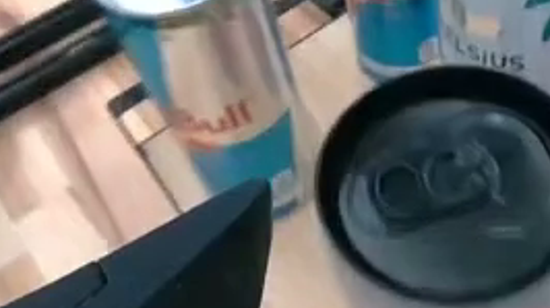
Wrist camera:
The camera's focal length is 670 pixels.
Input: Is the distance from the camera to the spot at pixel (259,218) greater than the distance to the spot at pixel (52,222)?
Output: No
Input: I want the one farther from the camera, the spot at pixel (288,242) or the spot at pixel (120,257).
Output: The spot at pixel (288,242)
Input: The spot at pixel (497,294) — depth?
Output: 11.4 cm
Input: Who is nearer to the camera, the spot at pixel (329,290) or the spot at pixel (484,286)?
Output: The spot at pixel (484,286)
